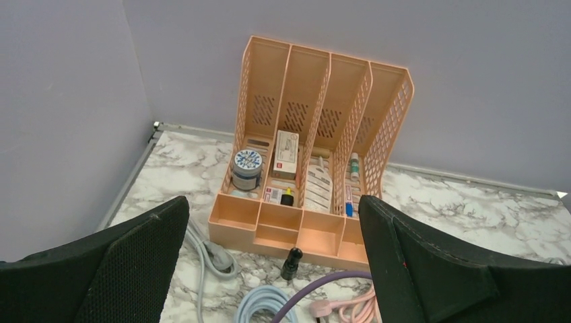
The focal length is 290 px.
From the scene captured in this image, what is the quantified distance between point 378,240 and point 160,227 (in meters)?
0.09

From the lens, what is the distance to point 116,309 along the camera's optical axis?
0.09 meters

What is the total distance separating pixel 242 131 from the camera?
687 mm

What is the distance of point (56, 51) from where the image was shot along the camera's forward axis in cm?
41.7

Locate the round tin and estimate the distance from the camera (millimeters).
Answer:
(246, 162), 617 millimeters

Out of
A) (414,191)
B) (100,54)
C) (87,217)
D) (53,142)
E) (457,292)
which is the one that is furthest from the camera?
(414,191)

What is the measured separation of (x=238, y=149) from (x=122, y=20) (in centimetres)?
33.9

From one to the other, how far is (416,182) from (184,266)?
23.33 inches

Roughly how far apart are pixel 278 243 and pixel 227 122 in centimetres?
35.1

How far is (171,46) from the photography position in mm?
616

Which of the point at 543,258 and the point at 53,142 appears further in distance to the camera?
the point at 543,258

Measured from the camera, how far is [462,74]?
23.56 inches

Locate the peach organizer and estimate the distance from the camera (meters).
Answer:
(316, 81), 0.629 meters

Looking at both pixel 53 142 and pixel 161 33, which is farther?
pixel 161 33

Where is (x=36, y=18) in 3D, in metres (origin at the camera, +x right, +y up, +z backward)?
(-0.329, 0.192, -0.379)

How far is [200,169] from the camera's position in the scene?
2.239 ft

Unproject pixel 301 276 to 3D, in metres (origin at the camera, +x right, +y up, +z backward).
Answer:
(0.025, -0.211, -0.550)

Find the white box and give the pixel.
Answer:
[285, 153]

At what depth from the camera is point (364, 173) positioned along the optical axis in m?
0.73

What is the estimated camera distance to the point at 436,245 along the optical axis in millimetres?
82
